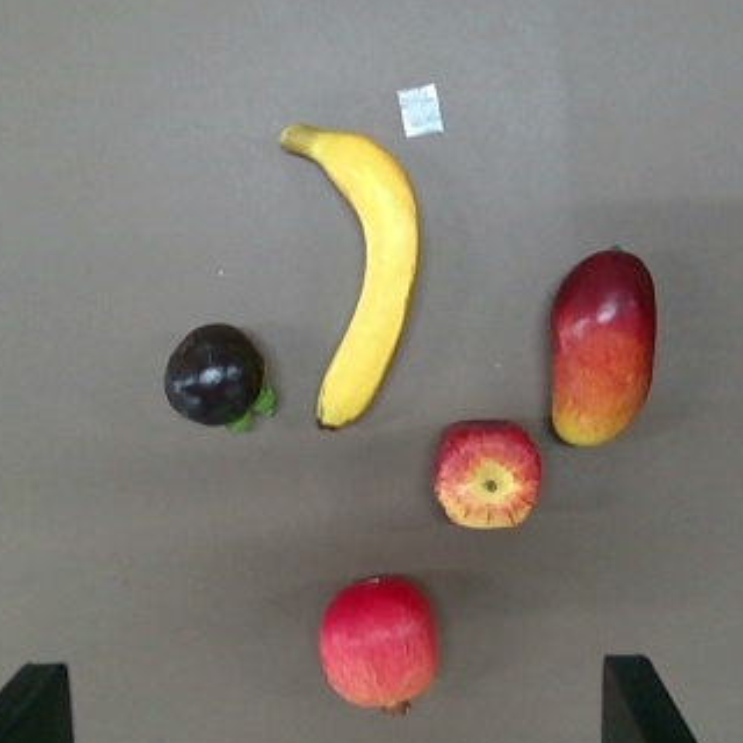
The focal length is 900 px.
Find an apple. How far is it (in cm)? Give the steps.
Position in the image: (488, 463)
Edge pixels: (486, 421), (486, 528)
Apparent span = 528 - 421 = 107 px
Physical span ≈ 6.3 cm
Depth = focal length * physical span / apparent span = 900 * 6.3 / 107 = 53.0 cm
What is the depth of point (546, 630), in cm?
60.5
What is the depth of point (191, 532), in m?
0.598
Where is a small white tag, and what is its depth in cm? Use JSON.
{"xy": [421, 103], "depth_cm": 56.7}
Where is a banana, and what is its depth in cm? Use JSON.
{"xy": [363, 172], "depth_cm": 54.4}
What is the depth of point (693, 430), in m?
0.590
